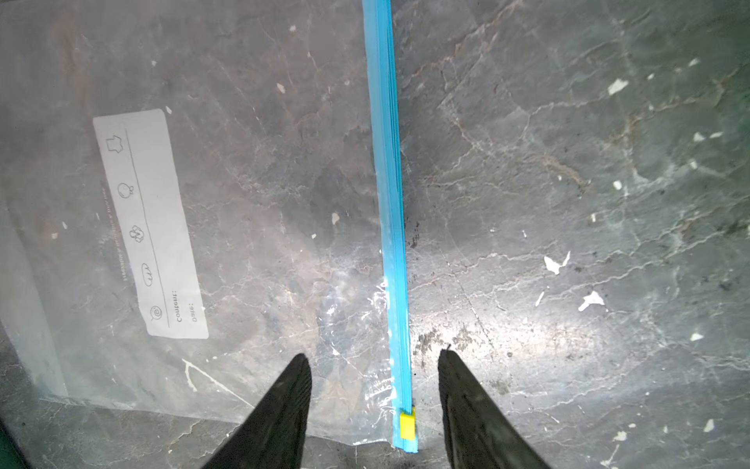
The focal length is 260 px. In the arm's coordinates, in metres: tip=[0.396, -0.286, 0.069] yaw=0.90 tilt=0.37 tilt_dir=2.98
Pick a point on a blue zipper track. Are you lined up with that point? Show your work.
Blue zipper track: pixel (399, 342)
Going straight down, the gripper lands at: (391, 308)
Gap right in the image ≈ 0.005 m
Gap up in the image ≈ -0.019 m
Image right, in the arm's axes = (cos(yaw), sin(yaw)) = (cos(0.90), sin(0.90)) = (0.622, 0.783)
Image up, in the arm's axes = (-sin(yaw), cos(yaw)) = (-0.783, 0.622)
Move = gap right × image right + gap up × image up = 0.005 × (0.622, 0.783) + (-0.019) × (-0.783, 0.622) = (0.018, -0.008) m
New position = tip + move = (0.396, -0.286) + (0.018, -0.008) = (0.414, -0.294) m
Length of the move = √(0.018² + (-0.008)²) = 0.01970 m
Lined up (within 0.02 m)? 0.01970 < 0.02, so yes
